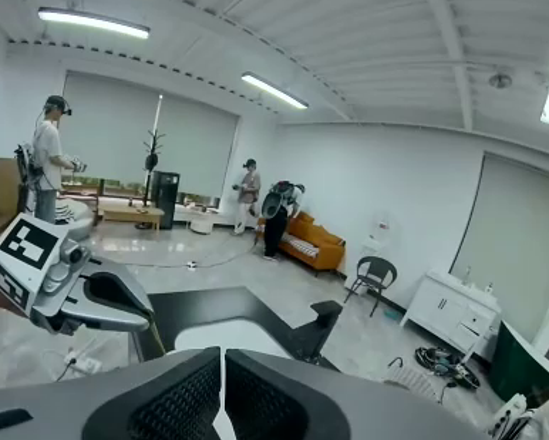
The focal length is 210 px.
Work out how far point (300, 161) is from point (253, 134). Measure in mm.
Roughly 1183 millimeters.
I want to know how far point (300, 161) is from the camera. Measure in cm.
Roughly 444.0 centimeters.
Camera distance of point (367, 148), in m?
Its depth is about 3.563 meters.
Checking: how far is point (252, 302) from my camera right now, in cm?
Point (252, 302) sits about 76.5 centimeters away.
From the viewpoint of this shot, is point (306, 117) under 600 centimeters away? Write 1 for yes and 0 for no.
1
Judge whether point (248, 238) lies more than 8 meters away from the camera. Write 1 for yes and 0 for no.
0
